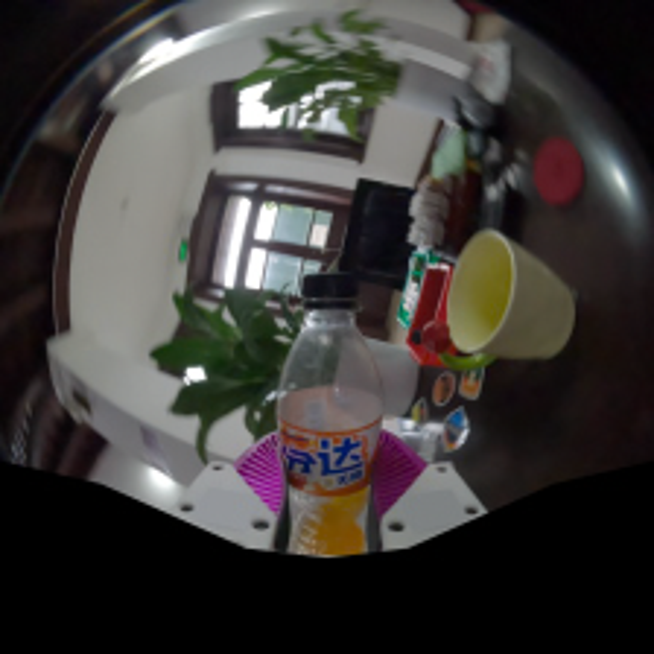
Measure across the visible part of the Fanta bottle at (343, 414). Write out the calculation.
Actual span ≈ 4.4 cm
Edges: (278, 414), (381, 414)
Apparent span = 381 - 278 = 103 px
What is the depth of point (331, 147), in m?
2.824
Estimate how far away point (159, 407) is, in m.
1.142
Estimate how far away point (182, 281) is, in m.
3.498
